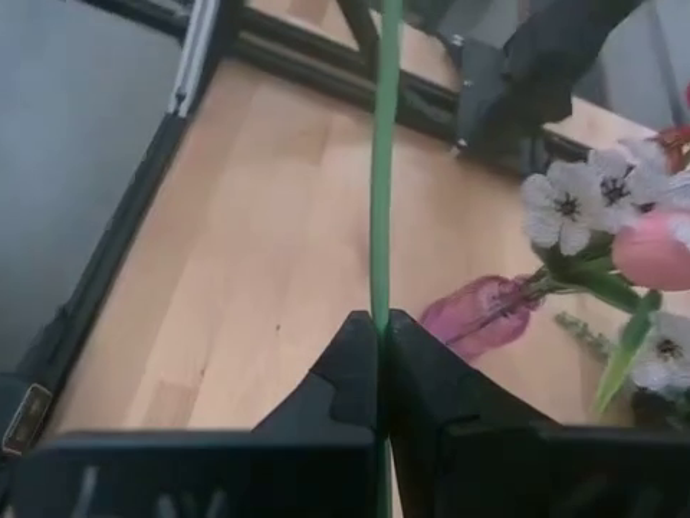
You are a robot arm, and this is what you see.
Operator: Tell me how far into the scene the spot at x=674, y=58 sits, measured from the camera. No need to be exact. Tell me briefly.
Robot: That's 2641 mm.
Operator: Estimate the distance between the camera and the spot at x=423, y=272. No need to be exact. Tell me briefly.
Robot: Maybe 496 mm.
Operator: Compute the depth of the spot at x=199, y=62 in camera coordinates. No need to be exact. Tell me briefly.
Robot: 463 mm.
